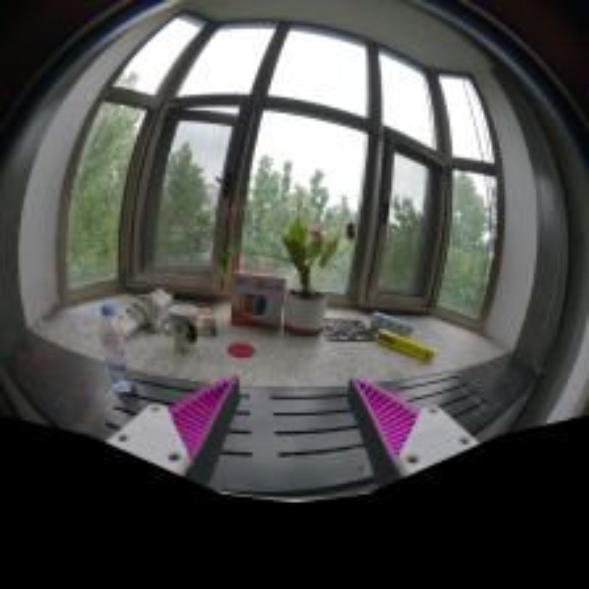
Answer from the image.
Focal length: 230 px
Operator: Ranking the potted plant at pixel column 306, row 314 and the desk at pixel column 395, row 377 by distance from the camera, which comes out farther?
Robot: the potted plant
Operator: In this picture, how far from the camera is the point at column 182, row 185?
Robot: 1017 millimetres
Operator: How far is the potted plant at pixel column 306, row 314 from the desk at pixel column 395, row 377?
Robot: 400 millimetres
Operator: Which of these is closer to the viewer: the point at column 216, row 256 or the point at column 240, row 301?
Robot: the point at column 240, row 301
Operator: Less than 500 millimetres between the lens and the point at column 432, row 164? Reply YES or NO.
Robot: NO
